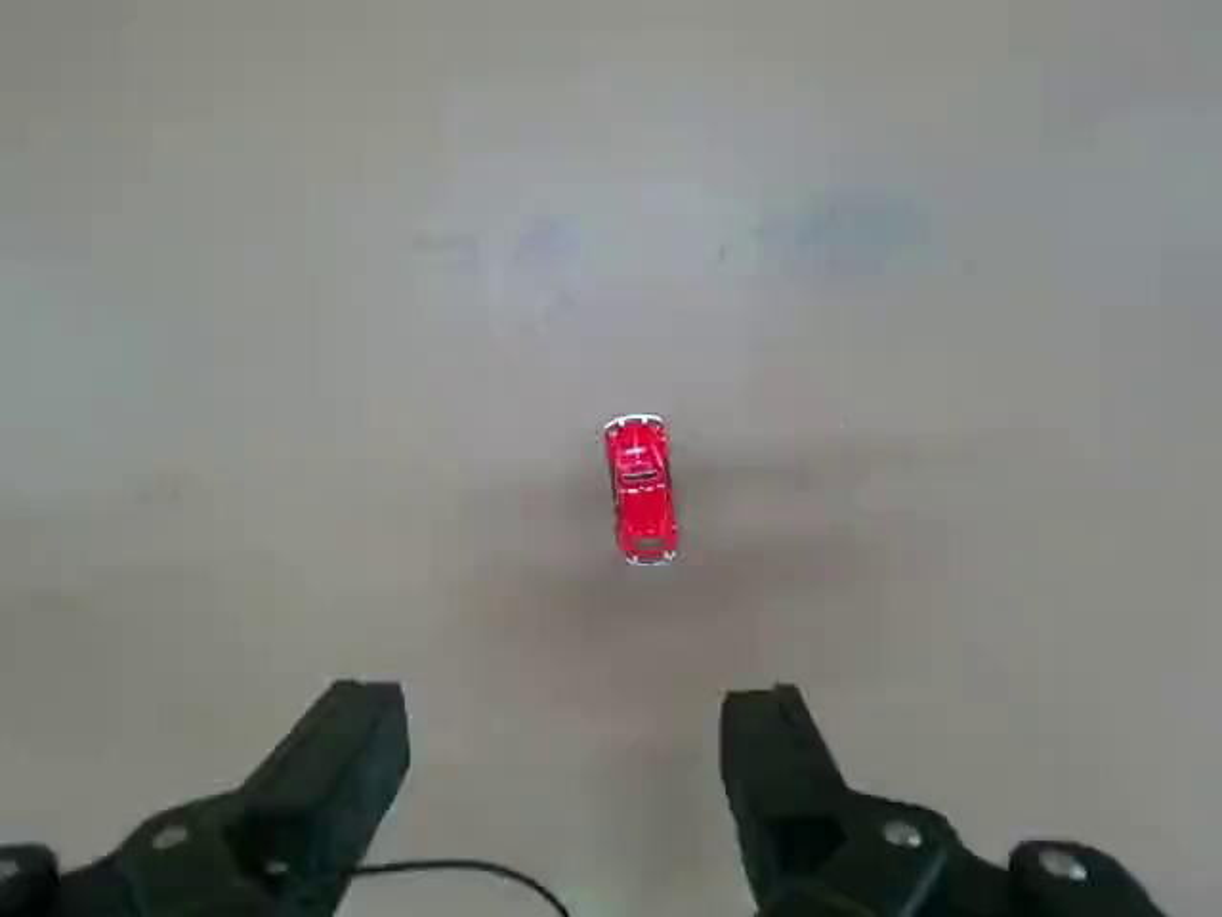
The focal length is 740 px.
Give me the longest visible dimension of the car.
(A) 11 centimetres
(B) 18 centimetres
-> A
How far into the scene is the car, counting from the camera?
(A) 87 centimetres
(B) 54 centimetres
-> B
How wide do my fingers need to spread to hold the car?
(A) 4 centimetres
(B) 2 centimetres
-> A
